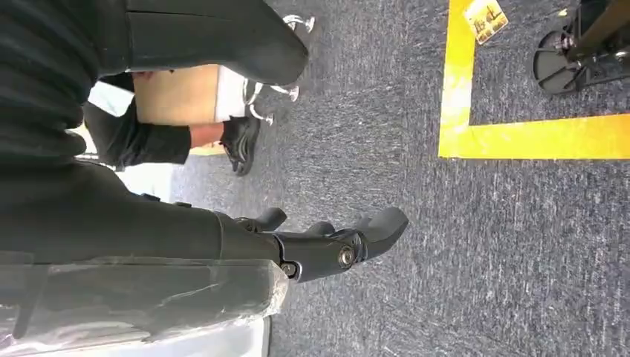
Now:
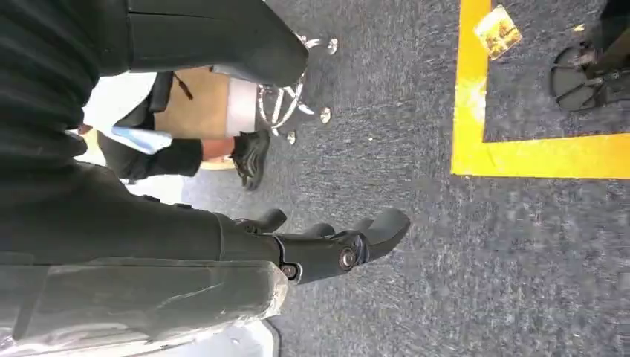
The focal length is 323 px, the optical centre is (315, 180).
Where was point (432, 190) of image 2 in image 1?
[420, 172]
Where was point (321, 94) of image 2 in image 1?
[311, 78]
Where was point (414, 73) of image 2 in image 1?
[404, 57]
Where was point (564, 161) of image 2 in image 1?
[545, 143]
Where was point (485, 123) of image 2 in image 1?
[471, 106]
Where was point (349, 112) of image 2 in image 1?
[339, 97]
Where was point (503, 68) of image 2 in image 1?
[489, 52]
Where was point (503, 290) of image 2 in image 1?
[484, 267]
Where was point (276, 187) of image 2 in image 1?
[267, 172]
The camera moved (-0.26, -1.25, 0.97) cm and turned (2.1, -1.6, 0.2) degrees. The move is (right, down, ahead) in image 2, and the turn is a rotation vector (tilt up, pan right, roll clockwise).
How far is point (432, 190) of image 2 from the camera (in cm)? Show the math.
In image 1: (420, 172)
Lens distortion: small
With the camera's turn undone = (420, 172) rotated by (-2.1, 1.6, -0.2) degrees = (430, 183)
Disparity in y = 183 − 190 = -7 px, too small to triangulate
Depth by eye ≈ 69.2 cm
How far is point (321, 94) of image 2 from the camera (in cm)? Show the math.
In image 1: (311, 78)
Lens distortion: small
With the camera's turn undone = (311, 78) rotated by (-2.1, 1.6, -0.2) degrees = (320, 91)
Disparity in y = 91 − 94 = -3 px, too small to triangulate
Depth by eye ≈ 107.3 cm
